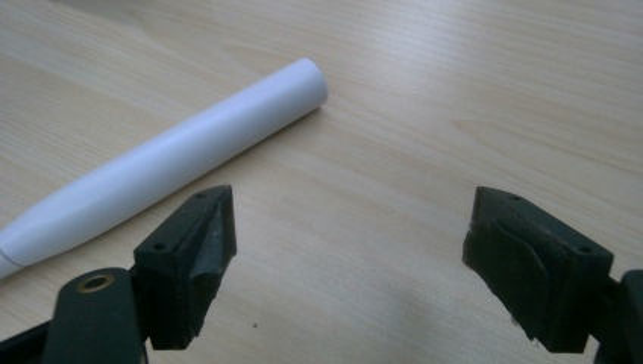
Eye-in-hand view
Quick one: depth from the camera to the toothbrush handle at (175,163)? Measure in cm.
14.7 cm
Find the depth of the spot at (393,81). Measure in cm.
19.5 cm
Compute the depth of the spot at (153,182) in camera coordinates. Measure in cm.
14.6 cm
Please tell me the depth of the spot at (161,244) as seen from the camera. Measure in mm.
66 mm
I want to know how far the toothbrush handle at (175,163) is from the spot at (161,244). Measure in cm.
9.0 cm
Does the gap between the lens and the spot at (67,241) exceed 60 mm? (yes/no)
Yes
